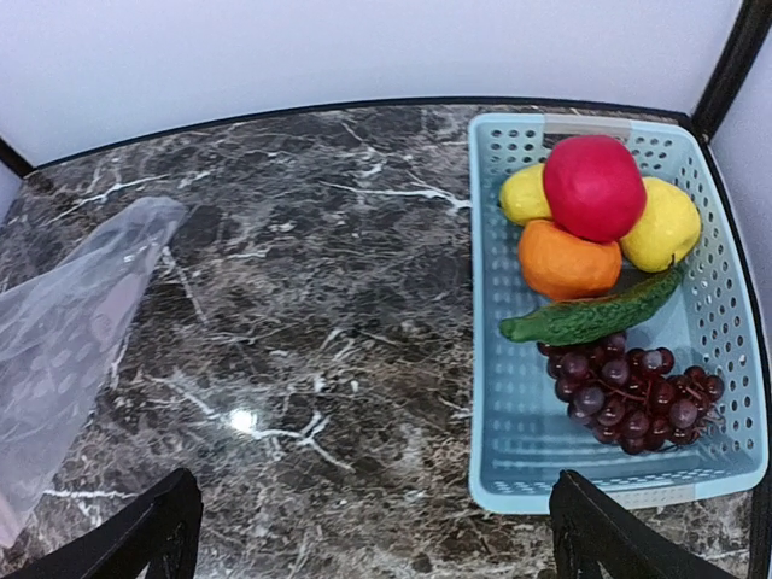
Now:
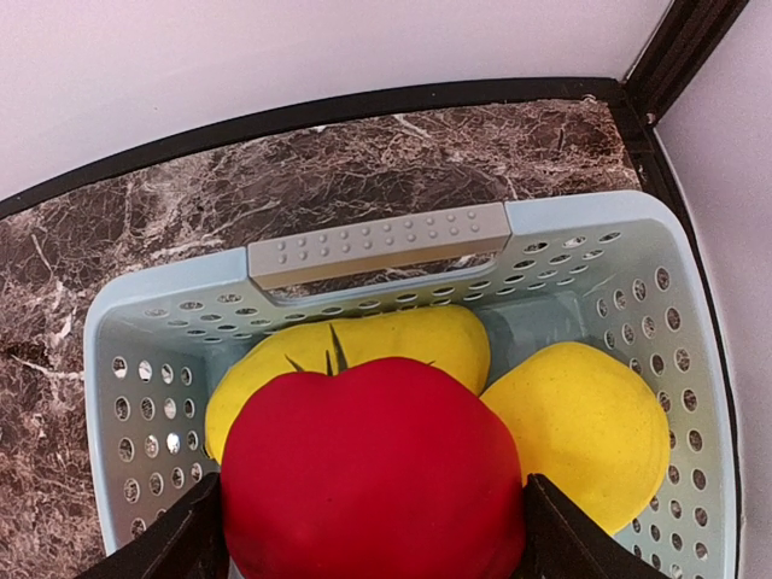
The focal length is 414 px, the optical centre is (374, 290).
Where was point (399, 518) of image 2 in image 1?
[614, 149]
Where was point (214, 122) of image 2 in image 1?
[470, 94]
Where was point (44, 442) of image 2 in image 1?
[342, 227]
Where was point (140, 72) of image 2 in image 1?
[446, 53]
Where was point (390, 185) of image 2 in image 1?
hidden
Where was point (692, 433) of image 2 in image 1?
[709, 215]
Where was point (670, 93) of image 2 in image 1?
[716, 120]
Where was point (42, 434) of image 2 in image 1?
[342, 223]
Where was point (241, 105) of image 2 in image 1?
[489, 88]
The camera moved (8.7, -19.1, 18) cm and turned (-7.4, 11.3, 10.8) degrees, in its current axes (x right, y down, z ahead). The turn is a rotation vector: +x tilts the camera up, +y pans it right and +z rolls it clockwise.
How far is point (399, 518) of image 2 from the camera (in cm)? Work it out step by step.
Match in image 1: (614, 149)
Lens distortion: too large to triangulate
Depth by eye: about 6.7 cm
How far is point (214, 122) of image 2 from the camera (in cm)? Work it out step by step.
Match in image 1: (470, 94)
Lens distortion: too large to triangulate
Depth by eye: about 25.3 cm
